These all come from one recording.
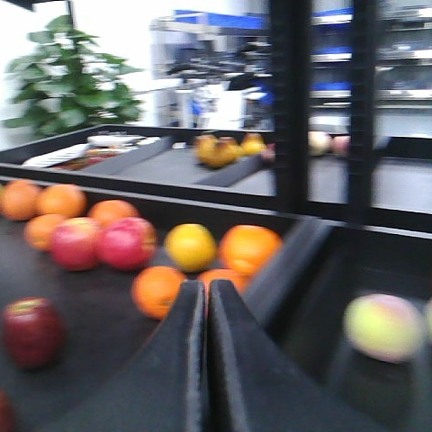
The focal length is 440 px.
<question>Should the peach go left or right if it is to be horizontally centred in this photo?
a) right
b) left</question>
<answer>b</answer>
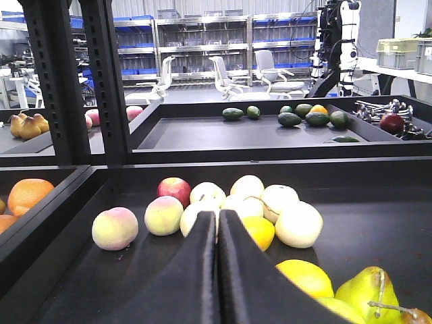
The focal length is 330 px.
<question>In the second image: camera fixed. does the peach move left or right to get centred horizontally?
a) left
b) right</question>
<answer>b</answer>
